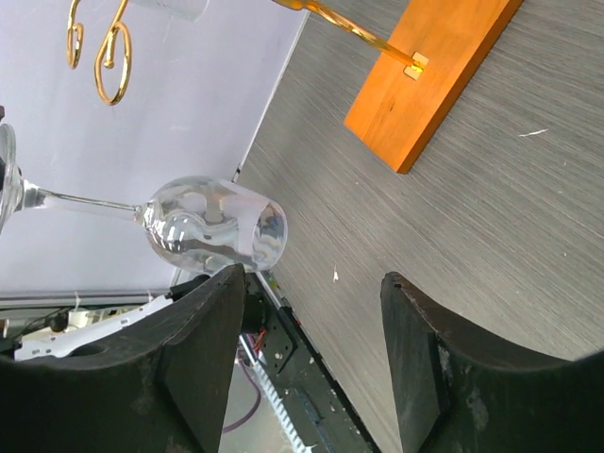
- What's the camera depth reading for pixel x=139, y=211?
1) 0.273 m 2) 0.464 m
- 1) 0.273 m
- depth check: pixel x=270, y=129 beyond pixel x=350, y=235?
1) Yes 2) No
- 1) Yes
- Is pixel x=15, y=204 nearer the camera than pixel x=71, y=227, or is it the reverse?
1) pixel x=15, y=204 2) pixel x=71, y=227
- 1) pixel x=15, y=204
- Length of the straight line joining pixel x=270, y=129 and pixel x=265, y=58?
1) 0.148 m 2) 0.215 m 3) 0.313 m 4) 0.455 m
- 1) 0.148 m
